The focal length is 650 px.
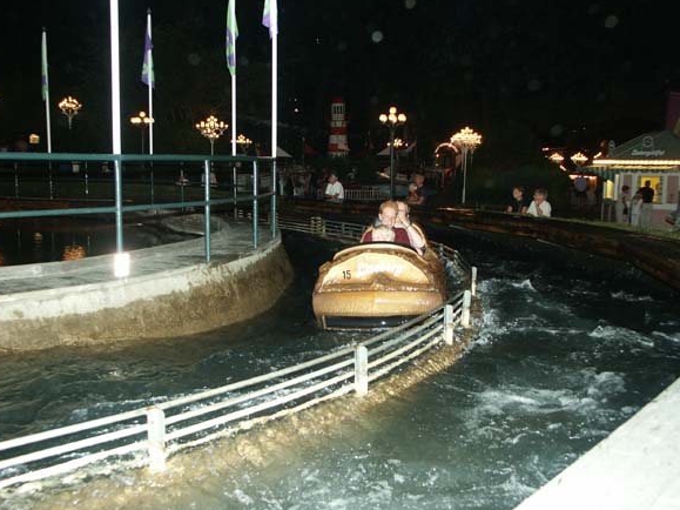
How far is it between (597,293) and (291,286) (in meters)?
5.66

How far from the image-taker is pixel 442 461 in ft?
16.8

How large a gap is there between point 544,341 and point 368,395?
139 inches

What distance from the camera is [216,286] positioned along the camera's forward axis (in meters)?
9.08

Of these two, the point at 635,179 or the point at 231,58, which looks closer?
the point at 231,58

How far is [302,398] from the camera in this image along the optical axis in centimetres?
645

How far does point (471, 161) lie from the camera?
4199cm

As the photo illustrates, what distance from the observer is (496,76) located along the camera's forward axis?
56663mm

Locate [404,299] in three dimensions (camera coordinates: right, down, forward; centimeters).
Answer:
(86, 59, 862)

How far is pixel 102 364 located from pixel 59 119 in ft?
183

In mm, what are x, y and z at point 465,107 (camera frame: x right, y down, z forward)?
(10601, -12434, 54566)

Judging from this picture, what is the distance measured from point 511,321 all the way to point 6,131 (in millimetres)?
49219

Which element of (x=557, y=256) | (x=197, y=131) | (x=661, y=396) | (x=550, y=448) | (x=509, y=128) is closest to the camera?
(x=661, y=396)

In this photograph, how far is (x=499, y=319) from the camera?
9999mm

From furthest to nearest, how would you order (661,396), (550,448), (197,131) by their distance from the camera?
(197,131) > (550,448) > (661,396)

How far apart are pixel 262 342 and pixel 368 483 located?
3902mm

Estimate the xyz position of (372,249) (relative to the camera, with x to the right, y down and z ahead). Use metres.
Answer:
(0.45, -0.07, 8.90)

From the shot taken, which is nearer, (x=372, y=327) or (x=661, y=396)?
(x=661, y=396)

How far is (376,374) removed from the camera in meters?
6.51

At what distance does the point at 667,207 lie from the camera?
21.5 m

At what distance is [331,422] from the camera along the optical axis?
569 centimetres

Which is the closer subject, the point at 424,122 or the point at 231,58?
the point at 231,58

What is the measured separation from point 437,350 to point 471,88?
51.8m
